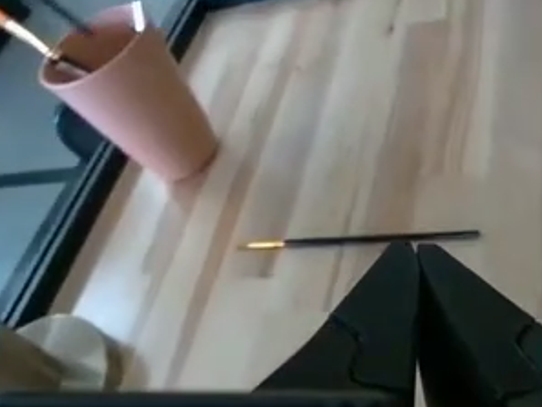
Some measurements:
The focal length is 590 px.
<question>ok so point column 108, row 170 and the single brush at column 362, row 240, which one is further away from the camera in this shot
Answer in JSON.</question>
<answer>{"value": "point column 108, row 170"}</answer>
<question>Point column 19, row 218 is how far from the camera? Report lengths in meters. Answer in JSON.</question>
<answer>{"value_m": 2.218}</answer>
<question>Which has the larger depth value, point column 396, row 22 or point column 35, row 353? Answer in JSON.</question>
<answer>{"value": "point column 396, row 22"}</answer>
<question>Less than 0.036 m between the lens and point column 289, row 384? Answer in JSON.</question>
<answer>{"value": false}</answer>
